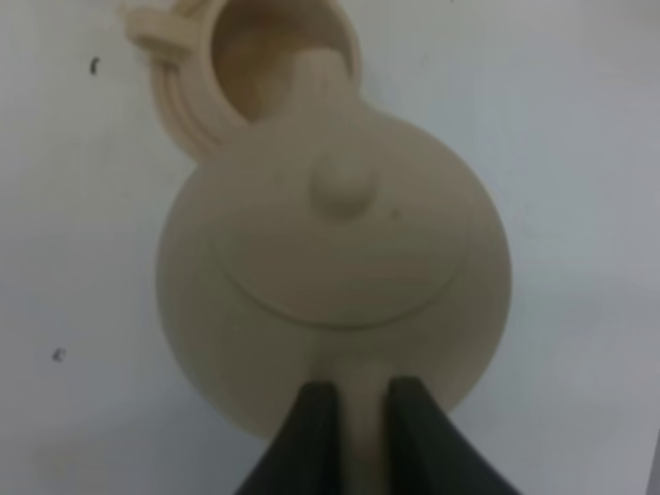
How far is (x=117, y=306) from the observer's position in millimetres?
236

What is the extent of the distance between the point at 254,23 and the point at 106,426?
0.526ft

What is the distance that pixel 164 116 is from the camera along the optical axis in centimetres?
23.8

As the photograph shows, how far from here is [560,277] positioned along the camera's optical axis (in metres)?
0.334

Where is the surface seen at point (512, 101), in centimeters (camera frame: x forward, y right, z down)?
(30.8, 8.7, -7.1)

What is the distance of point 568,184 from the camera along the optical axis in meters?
0.329

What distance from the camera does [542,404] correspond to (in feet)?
1.103

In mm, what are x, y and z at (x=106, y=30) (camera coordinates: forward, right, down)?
(226, -81, -78)

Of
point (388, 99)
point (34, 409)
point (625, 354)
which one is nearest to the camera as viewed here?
point (34, 409)

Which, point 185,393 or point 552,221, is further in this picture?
point 552,221

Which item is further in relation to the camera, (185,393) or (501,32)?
(501,32)

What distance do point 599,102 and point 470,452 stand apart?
0.959ft

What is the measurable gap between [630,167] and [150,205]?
25.9cm

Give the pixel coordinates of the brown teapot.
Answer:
(334,267)

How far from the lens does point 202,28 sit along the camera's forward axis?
200mm

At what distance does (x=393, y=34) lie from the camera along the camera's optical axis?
0.912ft

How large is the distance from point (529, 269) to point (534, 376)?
0.057 metres

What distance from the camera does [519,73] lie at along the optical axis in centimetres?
30.9
